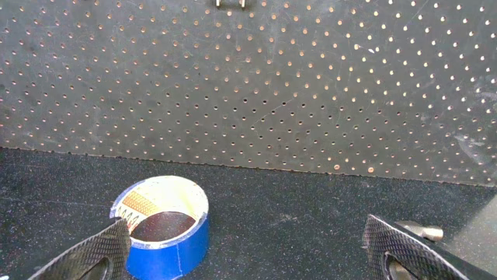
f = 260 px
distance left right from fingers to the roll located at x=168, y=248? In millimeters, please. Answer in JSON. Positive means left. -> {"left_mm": 67}
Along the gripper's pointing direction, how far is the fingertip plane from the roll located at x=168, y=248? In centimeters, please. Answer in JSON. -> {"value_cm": 6.8}
